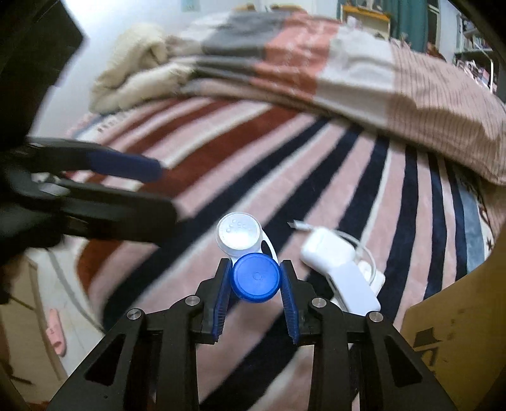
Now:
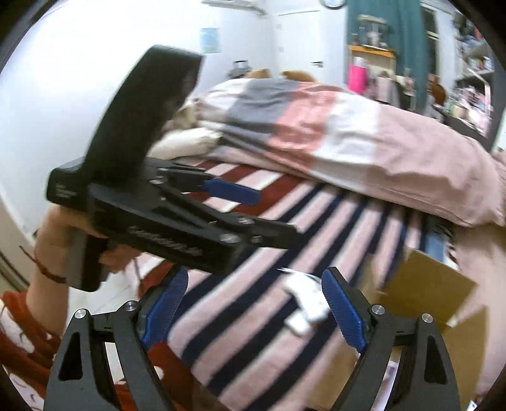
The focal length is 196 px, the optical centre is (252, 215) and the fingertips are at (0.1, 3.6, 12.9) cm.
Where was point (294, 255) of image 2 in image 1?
[311, 202]
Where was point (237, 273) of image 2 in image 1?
[209, 237]
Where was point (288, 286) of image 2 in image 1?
[309, 252]
